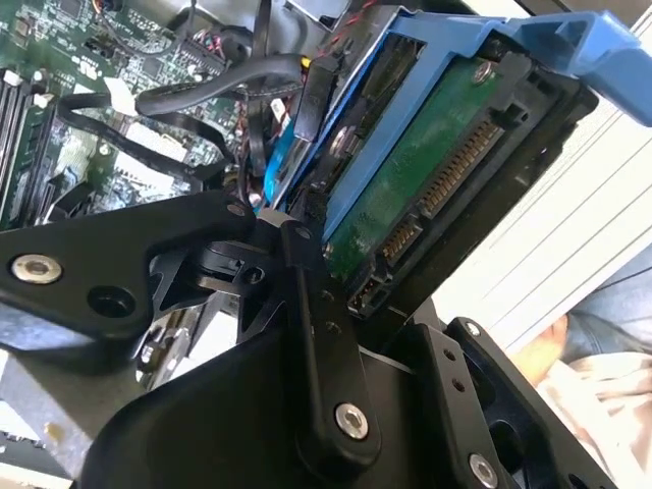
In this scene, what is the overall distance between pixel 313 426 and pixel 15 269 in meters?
0.052

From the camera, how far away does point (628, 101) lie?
7.4 centimetres

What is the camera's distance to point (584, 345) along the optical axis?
68.5 cm

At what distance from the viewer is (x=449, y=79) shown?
0.345ft

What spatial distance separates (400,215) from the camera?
0.103 meters

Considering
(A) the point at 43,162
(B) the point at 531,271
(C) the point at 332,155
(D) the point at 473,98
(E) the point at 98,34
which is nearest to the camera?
(D) the point at 473,98

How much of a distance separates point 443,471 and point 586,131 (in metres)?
0.363

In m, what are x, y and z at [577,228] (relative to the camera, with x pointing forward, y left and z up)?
(0.389, -0.245, 0.015)

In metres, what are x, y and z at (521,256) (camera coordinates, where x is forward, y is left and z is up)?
(0.404, -0.197, -0.012)

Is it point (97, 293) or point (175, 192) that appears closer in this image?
point (97, 293)

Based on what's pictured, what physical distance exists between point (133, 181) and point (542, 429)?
0.331 meters

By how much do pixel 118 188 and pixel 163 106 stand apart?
23.6 centimetres

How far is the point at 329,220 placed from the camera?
0.439 feet

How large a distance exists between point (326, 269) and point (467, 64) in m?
0.062

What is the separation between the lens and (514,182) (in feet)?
0.285

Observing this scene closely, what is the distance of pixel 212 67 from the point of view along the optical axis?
0.287 m

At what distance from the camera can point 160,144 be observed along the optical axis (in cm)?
31.1

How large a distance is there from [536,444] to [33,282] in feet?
0.337

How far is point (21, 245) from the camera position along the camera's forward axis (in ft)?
0.214

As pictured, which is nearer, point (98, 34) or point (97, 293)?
point (97, 293)

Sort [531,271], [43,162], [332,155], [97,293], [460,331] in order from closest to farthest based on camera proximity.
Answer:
[97,293] → [460,331] → [332,155] → [43,162] → [531,271]

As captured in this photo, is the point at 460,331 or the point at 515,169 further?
the point at 460,331

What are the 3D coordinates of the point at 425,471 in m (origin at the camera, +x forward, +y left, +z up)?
(0.071, -0.018, -0.040)
